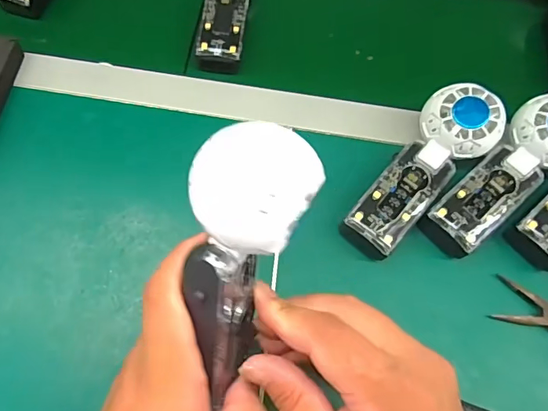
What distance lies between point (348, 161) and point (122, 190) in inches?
8.06

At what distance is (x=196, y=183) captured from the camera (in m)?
0.211

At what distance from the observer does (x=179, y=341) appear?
0.222 meters

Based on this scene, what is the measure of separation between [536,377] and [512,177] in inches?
6.07

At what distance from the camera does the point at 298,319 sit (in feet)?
0.747

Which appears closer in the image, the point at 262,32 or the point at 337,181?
the point at 337,181

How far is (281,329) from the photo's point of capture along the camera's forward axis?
9.11 inches

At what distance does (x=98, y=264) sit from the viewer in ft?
1.152

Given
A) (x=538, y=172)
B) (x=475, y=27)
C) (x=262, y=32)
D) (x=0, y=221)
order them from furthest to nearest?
(x=262, y=32) → (x=475, y=27) → (x=538, y=172) → (x=0, y=221)

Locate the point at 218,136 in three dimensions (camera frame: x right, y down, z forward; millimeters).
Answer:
(-27, -34, 213)

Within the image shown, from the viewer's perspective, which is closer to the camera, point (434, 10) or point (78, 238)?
point (78, 238)

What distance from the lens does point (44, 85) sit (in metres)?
0.394

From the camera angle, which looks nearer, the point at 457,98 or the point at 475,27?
the point at 457,98

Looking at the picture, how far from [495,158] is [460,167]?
0.030 meters

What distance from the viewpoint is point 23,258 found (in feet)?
1.131

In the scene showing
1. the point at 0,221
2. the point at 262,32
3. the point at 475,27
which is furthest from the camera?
the point at 262,32

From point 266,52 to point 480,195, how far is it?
377 millimetres

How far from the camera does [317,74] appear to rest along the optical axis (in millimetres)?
650

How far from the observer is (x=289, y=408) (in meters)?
0.237

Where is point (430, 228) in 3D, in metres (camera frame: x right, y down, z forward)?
(0.125, 0.018, 0.383)

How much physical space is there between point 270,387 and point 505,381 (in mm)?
218

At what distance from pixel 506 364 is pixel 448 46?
373 millimetres

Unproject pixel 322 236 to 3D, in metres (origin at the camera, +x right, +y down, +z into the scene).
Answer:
(0.039, 0.025, 0.387)
